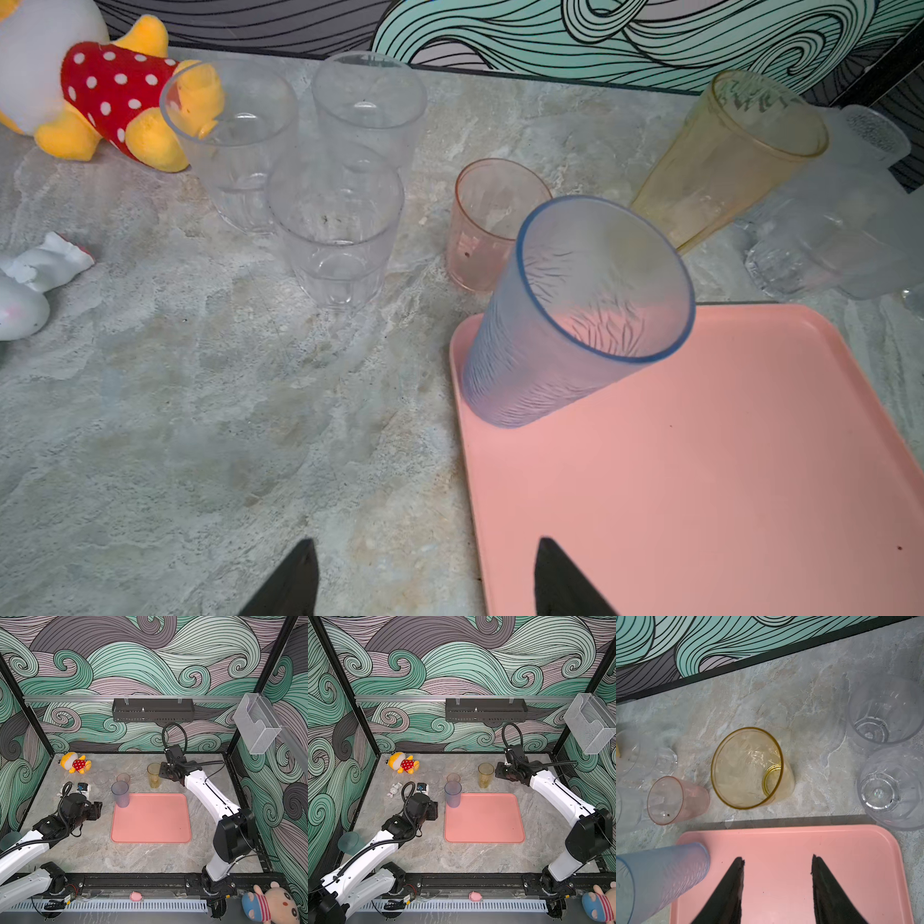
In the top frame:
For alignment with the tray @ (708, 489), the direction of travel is right.
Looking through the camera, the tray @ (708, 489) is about 28 centimeters away.
